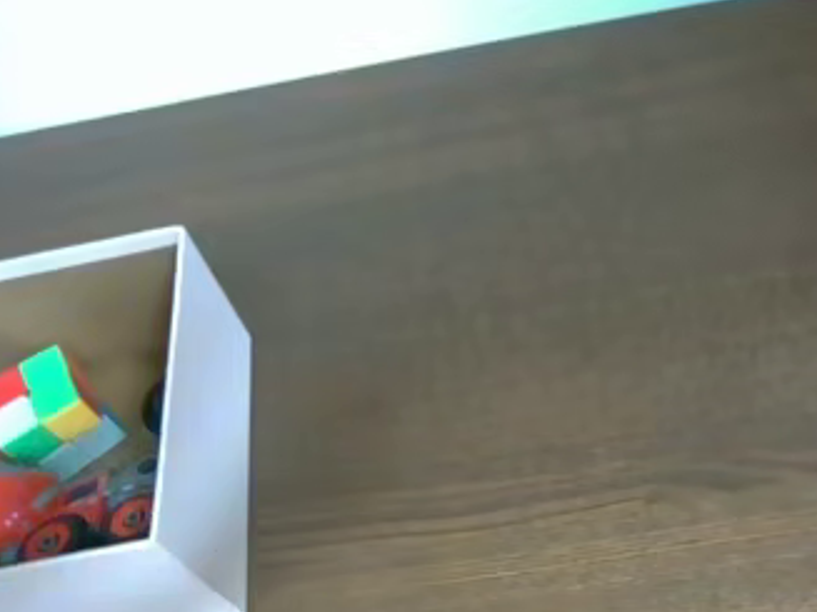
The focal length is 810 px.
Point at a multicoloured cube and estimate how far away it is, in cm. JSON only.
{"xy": [56, 430], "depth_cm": 45.0}
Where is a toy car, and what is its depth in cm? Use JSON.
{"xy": [23, 515], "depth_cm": 41.4}
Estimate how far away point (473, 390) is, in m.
0.477
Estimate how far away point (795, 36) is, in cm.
61.2
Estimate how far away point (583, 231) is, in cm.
53.3
